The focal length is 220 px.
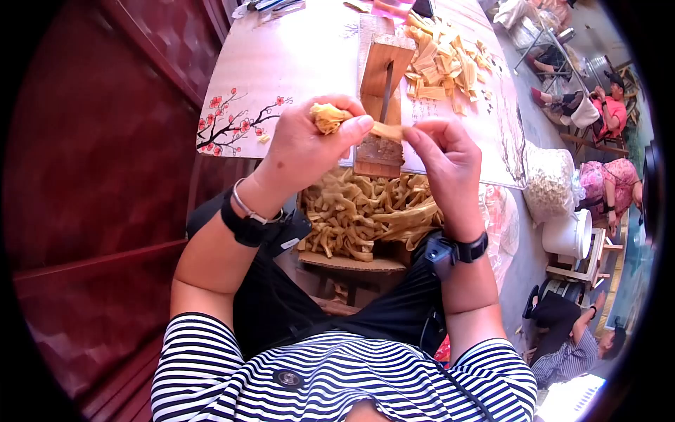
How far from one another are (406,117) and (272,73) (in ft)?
0.681

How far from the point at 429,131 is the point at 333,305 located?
0.428 metres

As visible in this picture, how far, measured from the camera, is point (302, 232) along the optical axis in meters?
0.263

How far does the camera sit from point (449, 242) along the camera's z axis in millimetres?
243

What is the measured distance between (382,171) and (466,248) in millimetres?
145

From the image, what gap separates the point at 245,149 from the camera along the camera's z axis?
0.270 m

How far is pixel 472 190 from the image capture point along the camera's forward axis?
193mm

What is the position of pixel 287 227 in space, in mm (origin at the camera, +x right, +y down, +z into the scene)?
(-50, 37, 248)

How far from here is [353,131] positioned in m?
0.187

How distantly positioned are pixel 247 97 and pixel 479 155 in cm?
30.8

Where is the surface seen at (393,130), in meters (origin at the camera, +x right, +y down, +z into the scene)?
(0.066, -0.068, 0.213)

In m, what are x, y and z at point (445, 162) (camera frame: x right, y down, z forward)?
(0.118, -0.035, 0.199)

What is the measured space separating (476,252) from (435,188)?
0.107 m

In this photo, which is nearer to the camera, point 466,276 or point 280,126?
point 280,126

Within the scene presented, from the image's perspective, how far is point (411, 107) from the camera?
0.288m

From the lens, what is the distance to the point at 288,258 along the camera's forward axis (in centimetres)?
73.9

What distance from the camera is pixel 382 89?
0.242m

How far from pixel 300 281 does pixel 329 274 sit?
0.367ft

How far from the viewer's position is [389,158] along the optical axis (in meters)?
0.246
